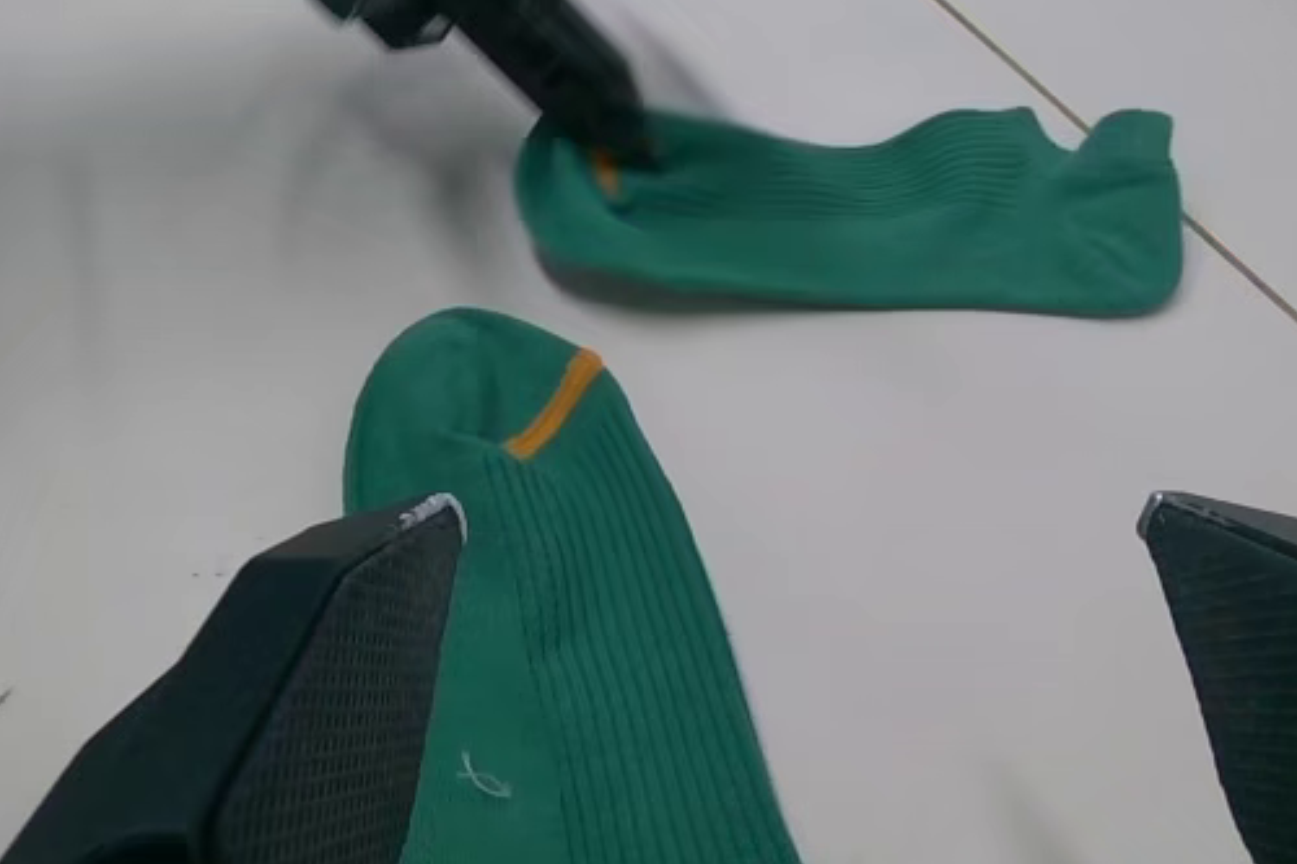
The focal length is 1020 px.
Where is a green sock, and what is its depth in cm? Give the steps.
Position in the image: (966, 208)
Opposite edges: (519, 201), (1178, 215)
Size in pixels = sqrt((1178 - 519)^2 + (215 - 201)^2) = 659 px
Real size: about 21.1 cm
Distance from the camera = focal length * real size / size in pixels = 1020 * 21.1 / 659 = 32.7 cm
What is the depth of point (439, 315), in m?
0.260
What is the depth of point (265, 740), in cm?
6.1
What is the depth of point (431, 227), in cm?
29.6
